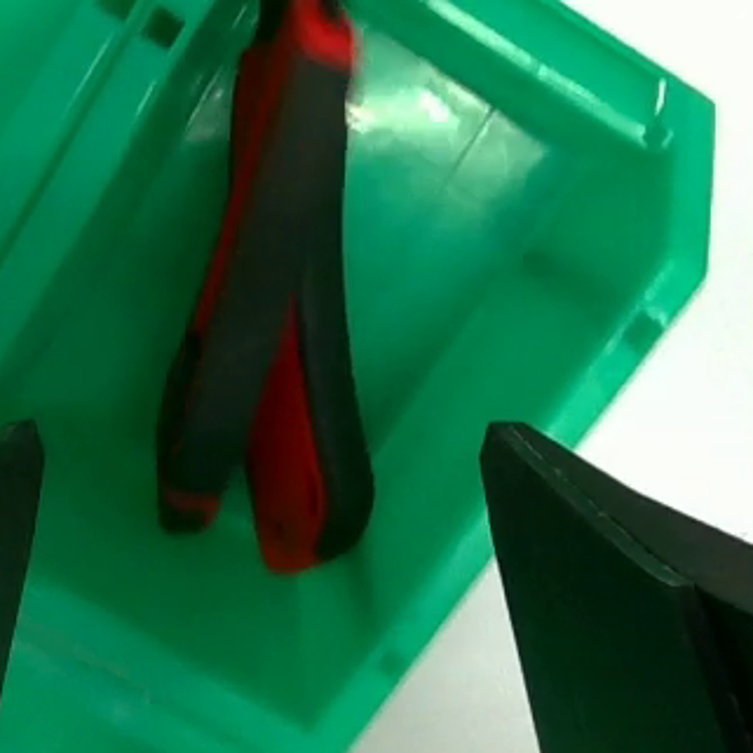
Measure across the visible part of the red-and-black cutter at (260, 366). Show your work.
True size ≈ 13.2 cm
Edges: (248, 49), (269, 567)
Size in the image = √((269 − 248)² + (567 − 49)²) = 518 px
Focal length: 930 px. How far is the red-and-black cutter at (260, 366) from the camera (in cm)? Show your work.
Distance = focal length × true size ÷ size in the image = 930 × 13.2 ÷ 518 = 23.7 cm
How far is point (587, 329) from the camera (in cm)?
20.2
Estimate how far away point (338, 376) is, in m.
0.222
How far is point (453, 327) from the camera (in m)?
0.259
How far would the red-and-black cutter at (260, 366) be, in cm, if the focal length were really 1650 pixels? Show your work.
Distance = focal length × true size ÷ size in the image = 1650 × 13.2 ÷ 518 = 42.0 cm
